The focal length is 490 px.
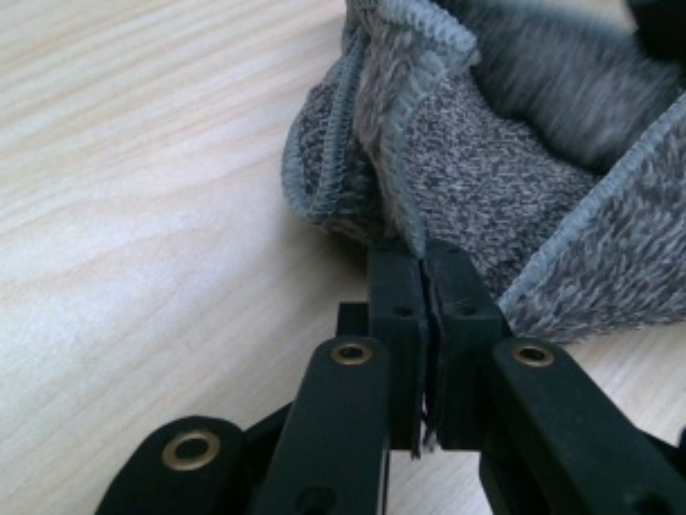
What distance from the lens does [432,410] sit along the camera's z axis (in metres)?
0.081

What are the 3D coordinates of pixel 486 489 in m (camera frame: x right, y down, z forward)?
(0.023, 0.036, 0.075)

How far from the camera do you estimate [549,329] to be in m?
0.098

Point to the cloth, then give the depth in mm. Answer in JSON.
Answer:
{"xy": [480, 187], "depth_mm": 123}

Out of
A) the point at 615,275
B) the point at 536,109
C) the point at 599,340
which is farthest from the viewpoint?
the point at 536,109

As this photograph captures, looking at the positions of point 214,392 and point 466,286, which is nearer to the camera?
point 466,286

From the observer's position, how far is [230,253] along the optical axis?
13.1 centimetres

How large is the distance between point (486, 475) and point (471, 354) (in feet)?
0.062

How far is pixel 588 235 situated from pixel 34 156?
0.140 meters

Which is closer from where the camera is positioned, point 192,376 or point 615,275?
point 615,275

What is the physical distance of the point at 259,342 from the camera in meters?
0.121

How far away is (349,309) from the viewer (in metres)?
0.091

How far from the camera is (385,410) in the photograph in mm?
60

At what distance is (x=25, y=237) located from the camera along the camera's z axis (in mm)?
125

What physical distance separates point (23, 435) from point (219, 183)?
75 mm

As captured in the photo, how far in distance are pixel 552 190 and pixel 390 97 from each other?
0.201 feet

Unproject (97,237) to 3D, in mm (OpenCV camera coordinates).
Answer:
(-62, -5, 127)

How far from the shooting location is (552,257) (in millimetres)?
94
